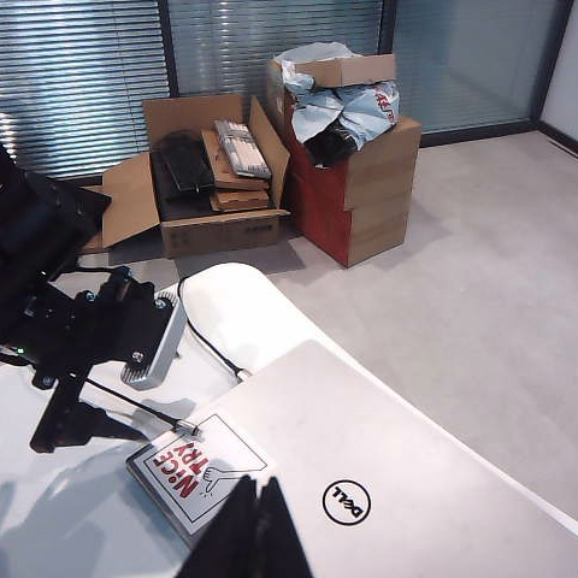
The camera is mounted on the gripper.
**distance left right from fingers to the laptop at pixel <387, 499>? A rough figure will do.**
Right by 7 centimeters

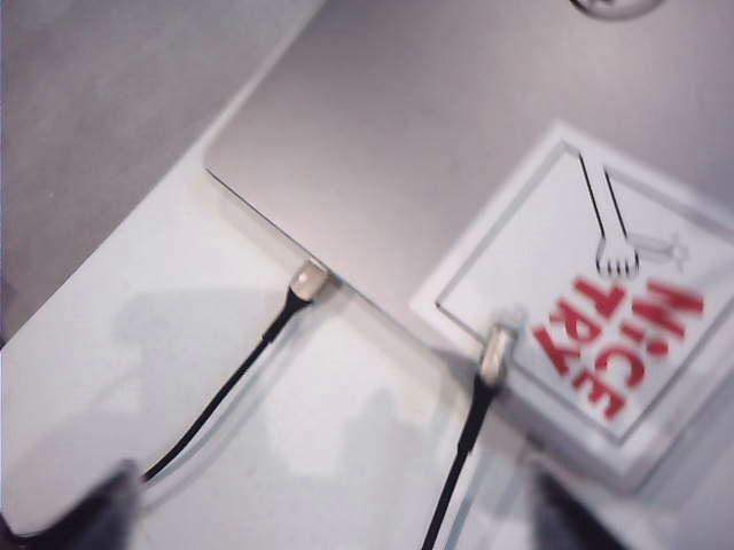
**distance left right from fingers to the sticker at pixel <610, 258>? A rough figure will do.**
Right by 9 centimeters

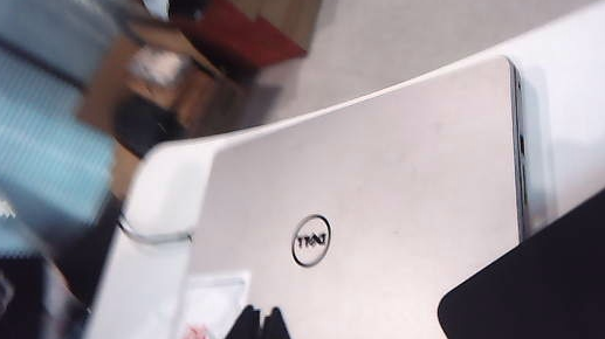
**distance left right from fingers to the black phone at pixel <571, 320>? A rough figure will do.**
Right by 13 centimeters

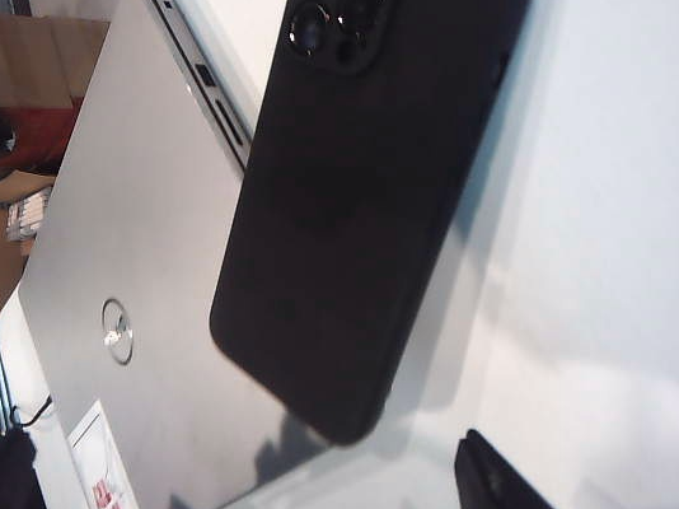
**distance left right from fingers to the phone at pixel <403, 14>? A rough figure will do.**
Right by 4 centimeters

